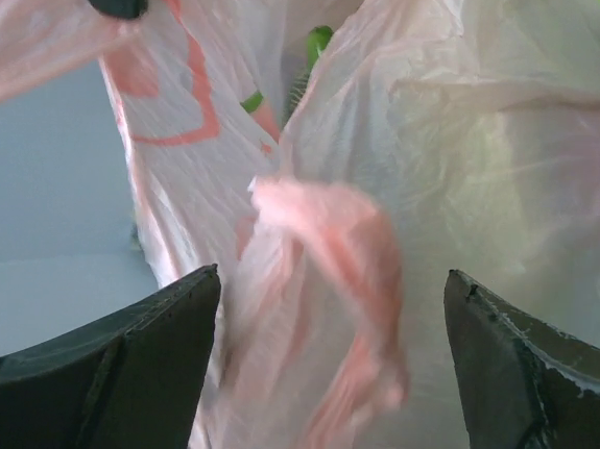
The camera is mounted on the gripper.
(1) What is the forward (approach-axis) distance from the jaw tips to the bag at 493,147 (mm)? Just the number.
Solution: 70
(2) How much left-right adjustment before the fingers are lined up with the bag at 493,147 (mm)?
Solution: right: 69
